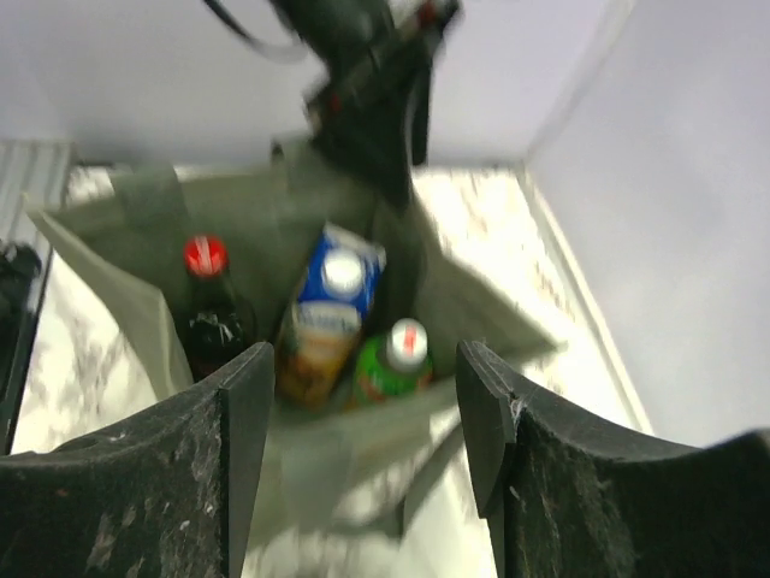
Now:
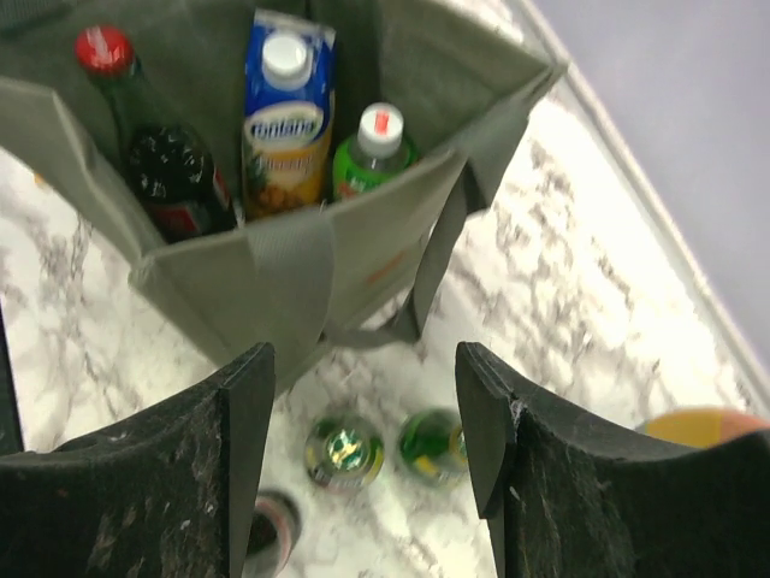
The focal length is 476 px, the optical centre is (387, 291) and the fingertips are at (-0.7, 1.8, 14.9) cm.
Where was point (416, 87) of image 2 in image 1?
[444, 316]
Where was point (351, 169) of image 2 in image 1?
[374, 365]
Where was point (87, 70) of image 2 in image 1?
[188, 270]
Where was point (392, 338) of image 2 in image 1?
[375, 529]
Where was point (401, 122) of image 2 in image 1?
[425, 340]
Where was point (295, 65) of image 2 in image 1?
[348, 279]
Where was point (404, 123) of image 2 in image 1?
[428, 341]
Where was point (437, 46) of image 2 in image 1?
[468, 299]
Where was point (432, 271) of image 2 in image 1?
[425, 482]
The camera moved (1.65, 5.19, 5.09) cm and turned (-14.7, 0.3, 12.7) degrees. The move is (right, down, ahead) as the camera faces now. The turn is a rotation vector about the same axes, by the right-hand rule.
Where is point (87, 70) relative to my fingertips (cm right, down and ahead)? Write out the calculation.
Same point in image 1: (188, 270)
Lens distortion: small
Without the rotation = (188, 270) rotated by (14.7, -0.3, -12.7) degrees = (165, 192)
Shift in y = 192 - 70 = 122 px
Pixels from centre = 192 - 291 = -99 px
Depth = (focal length * move down - pixels from centre * move ahead) / shift = (476 * 5.19 - (-99) * 5.09) / 122 = (2470.44 - (-503.91)) / 122 = 2974.35 / 122 = 24.4 cm
Right of the camera ≈ -15.7 cm
Down from the camera ≈ -11.4 cm
From the fingertips = (right, down, depth) - fingertips = (-15.7, -11.4, 24.4) - (-0.7, 1.8, 14.9) = (-15.0, -13.2, 9.5) cm
Between the fingers? no
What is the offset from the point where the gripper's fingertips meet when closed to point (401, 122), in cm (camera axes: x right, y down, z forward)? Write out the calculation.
Same point in image 1: (425, 340)
Lens distortion: small
Without the rotation = (425, 340) rotated by (14.7, -0.3, -12.7) degrees = (419, 209)
Shift in y = 209 - 122 = 87 px
Pixels from centre = 209 - 291 = -82 px
Depth = (focal length * move down - pixels from centre * move ahead) / shift = (476 * 5.19 - (-82) * 5.09) / 87 = (2470.44 - (-417.38)) / 87 = 2887.82 / 87 = 33.2 cm
Right of the camera = (x - centre x) * depth / focal length = (401 - 387) * 33.2 / 476 = 1.0 cm
Down from the camera = (y - centre y) * depth / focal length = (122 - 291) * 33.2 / 476 = -11.8 cm
From the fingertips = (right, down, depth) - fingertips = (1.0, -11.8, 33.2) - (-0.7, 1.8, 14.9) = (1.7, -13.6, 18.3) cm
Between the fingers? no
